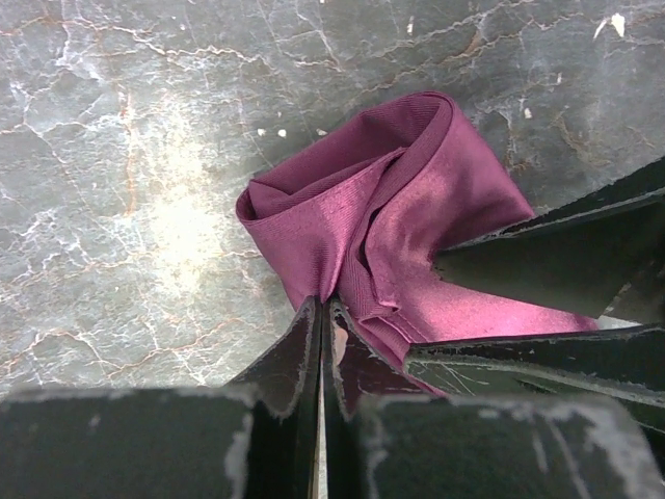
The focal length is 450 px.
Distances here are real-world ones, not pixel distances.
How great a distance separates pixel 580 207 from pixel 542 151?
5.2 cm

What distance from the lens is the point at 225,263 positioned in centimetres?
17.0

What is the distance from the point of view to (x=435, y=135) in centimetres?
13.6

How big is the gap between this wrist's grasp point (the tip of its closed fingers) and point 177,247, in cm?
6.0

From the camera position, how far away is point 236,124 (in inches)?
6.08

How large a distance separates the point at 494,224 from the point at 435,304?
3.5 cm

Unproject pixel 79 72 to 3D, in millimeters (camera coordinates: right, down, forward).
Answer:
(-82, -57, 144)

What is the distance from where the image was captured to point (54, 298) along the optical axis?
166 millimetres

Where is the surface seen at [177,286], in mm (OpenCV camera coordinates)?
(-59, 14, 171)

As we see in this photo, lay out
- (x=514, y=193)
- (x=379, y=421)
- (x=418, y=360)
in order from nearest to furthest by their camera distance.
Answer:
(x=379, y=421) < (x=418, y=360) < (x=514, y=193)

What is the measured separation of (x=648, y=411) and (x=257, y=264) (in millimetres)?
126

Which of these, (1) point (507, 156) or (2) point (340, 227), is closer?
(2) point (340, 227)

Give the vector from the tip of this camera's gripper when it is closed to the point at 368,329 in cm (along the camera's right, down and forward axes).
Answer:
(1.5, 0.8, 0.3)

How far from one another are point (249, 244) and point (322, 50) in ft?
0.239

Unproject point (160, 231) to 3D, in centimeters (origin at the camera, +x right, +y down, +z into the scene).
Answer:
(-6.3, -0.7, 16.3)

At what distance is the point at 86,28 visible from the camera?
0.140 meters

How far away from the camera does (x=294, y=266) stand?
0.141 meters

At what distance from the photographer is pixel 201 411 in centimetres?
3.3

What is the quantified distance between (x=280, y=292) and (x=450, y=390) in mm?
73

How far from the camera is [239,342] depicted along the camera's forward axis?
18.1 centimetres

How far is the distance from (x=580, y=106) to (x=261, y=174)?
12.0cm

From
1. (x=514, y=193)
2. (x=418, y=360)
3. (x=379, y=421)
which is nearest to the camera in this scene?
(x=379, y=421)

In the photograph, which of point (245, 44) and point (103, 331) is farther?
point (103, 331)

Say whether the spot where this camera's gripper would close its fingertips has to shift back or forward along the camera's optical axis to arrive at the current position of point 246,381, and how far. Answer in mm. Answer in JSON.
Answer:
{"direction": "back", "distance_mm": 66}

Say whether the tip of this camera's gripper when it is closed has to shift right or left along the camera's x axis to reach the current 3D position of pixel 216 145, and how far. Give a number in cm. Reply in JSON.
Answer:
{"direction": "left", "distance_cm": 3.7}

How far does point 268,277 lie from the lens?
0.173m

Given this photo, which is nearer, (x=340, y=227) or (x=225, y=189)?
(x=340, y=227)
